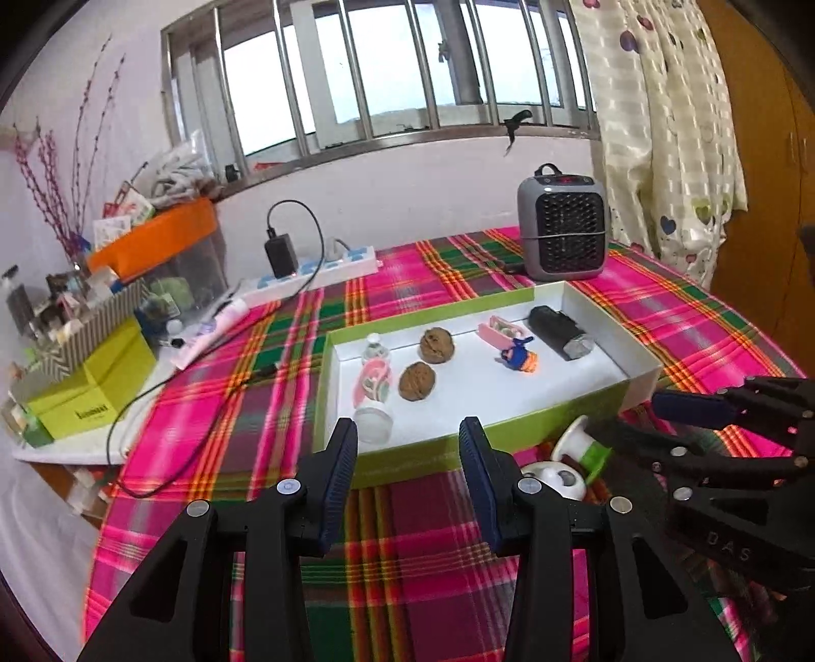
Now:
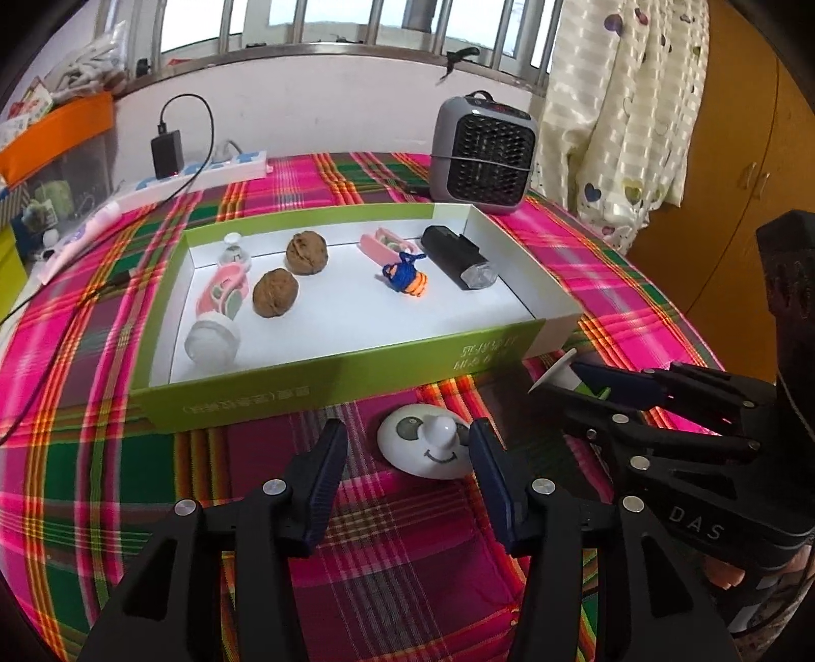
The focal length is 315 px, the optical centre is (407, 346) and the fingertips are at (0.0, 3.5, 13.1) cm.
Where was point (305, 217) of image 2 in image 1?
[429, 314]
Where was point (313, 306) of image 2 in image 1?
[447, 389]
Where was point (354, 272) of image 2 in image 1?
[477, 357]
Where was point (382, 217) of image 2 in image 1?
[493, 306]
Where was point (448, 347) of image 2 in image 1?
[561, 412]
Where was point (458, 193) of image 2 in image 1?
[550, 268]
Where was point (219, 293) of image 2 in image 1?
[370, 383]
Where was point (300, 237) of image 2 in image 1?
[430, 333]
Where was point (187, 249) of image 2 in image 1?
[333, 347]
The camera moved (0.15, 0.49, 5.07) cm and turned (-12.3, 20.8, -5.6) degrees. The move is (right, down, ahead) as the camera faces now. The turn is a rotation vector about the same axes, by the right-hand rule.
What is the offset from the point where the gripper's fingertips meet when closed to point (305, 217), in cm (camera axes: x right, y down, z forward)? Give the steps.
Match in image 1: (429, 314)
Lens distortion: too large to triangulate
Depth by eye ≈ 21.0 cm
Right of the camera ≈ -7.6 cm
Down from the camera ≈ -9.5 cm
Offset = (right, down, depth) − fingertips = (-7.6, -9.5, 21.0) − (0.0, 3.5, 13.1) = (-7.6, -13.0, 7.9) cm
Would the fingertips close on that exact spot? no
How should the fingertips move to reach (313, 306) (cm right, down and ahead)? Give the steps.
Match in image 1: (447, 389)
Lens distortion: too large to triangulate
Depth by eye ≈ 18.8 cm
Right of the camera ≈ -5.9 cm
Down from the camera ≈ -2.5 cm
Offset = (right, down, depth) − fingertips = (-5.9, -2.5, 18.8) − (0.0, 3.5, 13.1) = (-5.9, -6.0, 5.7) cm
Would the fingertips close on that exact spot? no
